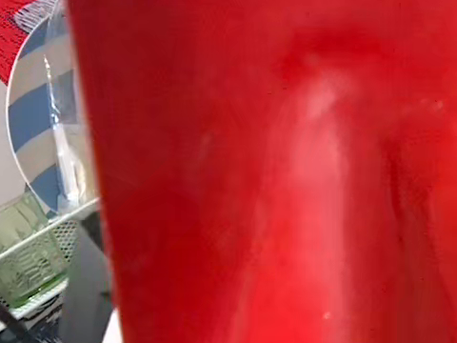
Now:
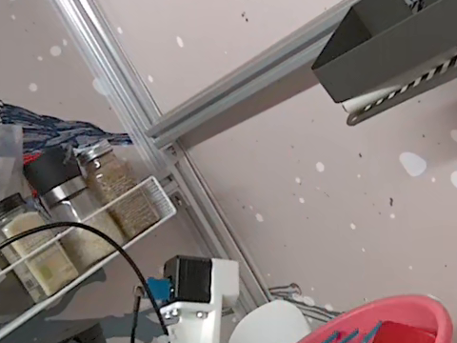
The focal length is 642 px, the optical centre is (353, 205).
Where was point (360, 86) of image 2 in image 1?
out of view
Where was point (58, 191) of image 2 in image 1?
hidden
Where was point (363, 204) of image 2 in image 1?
out of view
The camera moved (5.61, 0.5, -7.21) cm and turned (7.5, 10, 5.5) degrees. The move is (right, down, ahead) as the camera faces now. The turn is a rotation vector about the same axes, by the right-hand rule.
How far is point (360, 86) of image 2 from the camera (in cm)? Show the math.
Same point in image 1: out of view, so can't triangulate
Depth ≈ 55.0 cm
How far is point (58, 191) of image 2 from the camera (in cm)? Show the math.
Same point in image 1: hidden, so can't triangulate
Depth ≈ 72.0 cm
